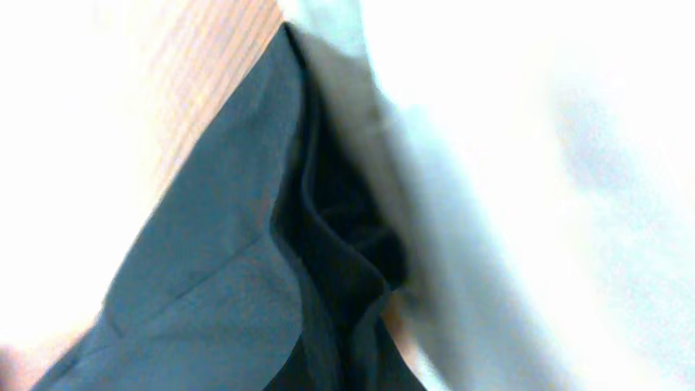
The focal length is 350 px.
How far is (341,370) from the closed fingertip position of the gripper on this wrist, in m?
0.036

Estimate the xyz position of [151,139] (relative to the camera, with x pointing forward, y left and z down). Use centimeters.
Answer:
(19.5, 10.7, -3.0)

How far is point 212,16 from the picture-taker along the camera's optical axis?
154 millimetres

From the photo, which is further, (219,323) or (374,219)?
(219,323)

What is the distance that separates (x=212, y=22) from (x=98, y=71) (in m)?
0.127

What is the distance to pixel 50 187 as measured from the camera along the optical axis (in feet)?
0.992

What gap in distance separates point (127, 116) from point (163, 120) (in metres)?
0.042

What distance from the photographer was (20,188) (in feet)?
1.172

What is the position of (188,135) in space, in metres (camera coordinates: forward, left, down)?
(0.175, 0.078, -0.029)

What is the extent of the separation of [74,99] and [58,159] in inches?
2.47

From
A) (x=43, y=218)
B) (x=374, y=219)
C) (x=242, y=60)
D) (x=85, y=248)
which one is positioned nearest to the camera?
(x=374, y=219)

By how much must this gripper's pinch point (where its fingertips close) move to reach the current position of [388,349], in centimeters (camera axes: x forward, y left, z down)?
(-2.8, -0.8, -0.6)

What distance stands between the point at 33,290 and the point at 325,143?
41.0 centimetres

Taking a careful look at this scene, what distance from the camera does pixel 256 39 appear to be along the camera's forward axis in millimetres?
139

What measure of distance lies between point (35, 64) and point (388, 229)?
357mm

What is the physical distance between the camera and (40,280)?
34.1 centimetres

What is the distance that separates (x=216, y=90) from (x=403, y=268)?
0.113 m

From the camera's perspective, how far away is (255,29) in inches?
5.46

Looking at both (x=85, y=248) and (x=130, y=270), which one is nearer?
(x=130, y=270)

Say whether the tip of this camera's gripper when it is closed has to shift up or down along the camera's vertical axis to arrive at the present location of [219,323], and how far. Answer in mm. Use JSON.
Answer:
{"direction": "down", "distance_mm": 33}

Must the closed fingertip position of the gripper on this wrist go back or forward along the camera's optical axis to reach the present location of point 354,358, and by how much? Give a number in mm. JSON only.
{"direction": "back", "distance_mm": 33}

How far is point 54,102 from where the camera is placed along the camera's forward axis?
0.921 feet

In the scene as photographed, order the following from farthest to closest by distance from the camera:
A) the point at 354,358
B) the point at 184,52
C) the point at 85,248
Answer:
the point at 85,248 > the point at 184,52 > the point at 354,358

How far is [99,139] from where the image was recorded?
9.30 inches

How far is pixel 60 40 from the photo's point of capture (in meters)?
0.262

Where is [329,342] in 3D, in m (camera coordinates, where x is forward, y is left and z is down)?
(0.067, 0.003, 0.028)

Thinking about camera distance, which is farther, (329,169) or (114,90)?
(114,90)
